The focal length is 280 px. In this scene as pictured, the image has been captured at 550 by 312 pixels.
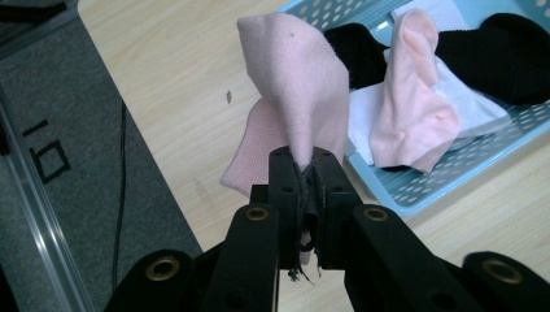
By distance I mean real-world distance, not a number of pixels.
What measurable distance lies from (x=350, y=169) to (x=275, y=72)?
22.2 centimetres

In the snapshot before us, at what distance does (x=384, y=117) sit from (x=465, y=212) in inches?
5.54

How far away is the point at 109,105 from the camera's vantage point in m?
1.001

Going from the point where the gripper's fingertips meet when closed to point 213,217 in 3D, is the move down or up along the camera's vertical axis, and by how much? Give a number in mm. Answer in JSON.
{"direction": "down", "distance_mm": 61}

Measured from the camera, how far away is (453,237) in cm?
30.3

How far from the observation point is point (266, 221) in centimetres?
7.0

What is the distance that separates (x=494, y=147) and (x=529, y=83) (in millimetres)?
103

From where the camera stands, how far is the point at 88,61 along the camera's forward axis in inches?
40.32

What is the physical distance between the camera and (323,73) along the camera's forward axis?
121 millimetres

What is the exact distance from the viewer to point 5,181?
982mm

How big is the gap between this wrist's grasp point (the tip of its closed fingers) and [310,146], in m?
0.014

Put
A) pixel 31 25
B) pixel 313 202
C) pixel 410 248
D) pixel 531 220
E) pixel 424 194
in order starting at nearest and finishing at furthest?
pixel 410 248
pixel 313 202
pixel 424 194
pixel 531 220
pixel 31 25

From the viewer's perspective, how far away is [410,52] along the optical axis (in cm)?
26.6

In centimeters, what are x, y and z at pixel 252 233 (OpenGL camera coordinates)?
(-0.5, -1.8, -6.6)

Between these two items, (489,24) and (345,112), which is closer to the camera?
(345,112)

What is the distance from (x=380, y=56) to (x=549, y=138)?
0.688ft

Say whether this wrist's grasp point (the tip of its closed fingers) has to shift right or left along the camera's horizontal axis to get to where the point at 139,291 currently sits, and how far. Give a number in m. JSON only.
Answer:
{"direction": "left", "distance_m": 0.035}

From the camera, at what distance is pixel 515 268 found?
5.7 cm

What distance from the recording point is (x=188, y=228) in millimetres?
945

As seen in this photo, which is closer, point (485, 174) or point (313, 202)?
point (313, 202)

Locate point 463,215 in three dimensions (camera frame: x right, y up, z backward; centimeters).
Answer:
(20.6, -6.4, -30.5)

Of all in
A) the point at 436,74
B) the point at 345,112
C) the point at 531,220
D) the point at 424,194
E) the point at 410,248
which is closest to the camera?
the point at 410,248

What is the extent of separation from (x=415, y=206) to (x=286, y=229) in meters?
0.181

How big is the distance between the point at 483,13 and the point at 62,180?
3.958 ft

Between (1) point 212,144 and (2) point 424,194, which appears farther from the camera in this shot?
(1) point 212,144

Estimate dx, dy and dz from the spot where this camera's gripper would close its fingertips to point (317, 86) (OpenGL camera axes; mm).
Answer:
(8, 37, -5)

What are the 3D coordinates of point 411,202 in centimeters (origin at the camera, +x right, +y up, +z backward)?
(11.5, -3.8, -23.5)
